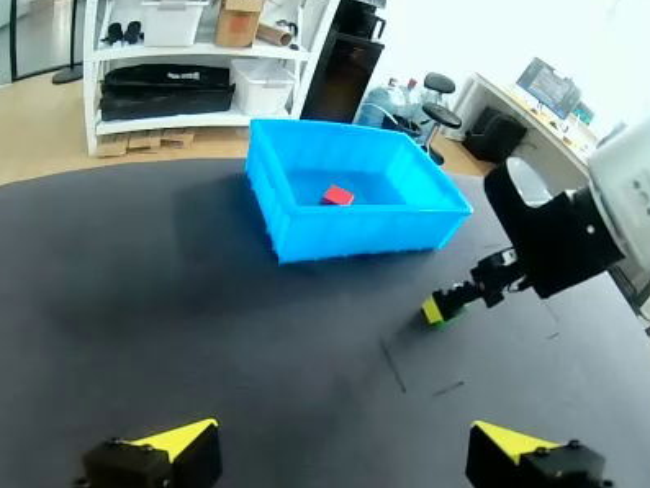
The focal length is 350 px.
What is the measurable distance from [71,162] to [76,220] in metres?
1.550

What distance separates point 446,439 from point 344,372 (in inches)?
4.21

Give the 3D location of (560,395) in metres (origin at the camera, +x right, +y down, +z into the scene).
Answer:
(0.283, 0.170, 0.311)

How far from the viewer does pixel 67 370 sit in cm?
19.6

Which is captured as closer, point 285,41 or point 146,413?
point 146,413

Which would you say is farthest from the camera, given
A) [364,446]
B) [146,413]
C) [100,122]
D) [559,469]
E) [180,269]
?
[100,122]

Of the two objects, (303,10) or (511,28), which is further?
(511,28)

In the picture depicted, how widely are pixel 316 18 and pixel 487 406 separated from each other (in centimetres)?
192.6

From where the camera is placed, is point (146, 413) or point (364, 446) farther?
point (364, 446)

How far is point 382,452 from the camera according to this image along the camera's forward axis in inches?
8.82

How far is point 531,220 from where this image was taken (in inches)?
8.47

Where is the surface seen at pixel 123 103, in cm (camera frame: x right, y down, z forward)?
(-98.9, -73.4, 140.3)

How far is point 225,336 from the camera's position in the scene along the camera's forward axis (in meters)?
0.260

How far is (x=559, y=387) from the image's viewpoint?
1.046 ft

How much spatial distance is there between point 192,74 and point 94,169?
5.143 ft

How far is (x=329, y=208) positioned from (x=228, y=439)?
199 mm

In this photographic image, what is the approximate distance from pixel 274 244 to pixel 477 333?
0.767 feet

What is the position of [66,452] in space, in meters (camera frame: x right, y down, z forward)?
(-0.184, 0.132, 0.154)

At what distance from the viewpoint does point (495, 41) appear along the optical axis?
7.136 ft

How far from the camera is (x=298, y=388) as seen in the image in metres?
0.246

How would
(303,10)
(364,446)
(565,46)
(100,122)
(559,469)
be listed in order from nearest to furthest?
(559,469) → (364,446) → (100,122) → (303,10) → (565,46)

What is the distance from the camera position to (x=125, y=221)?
1.028ft

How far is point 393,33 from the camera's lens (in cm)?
196.6
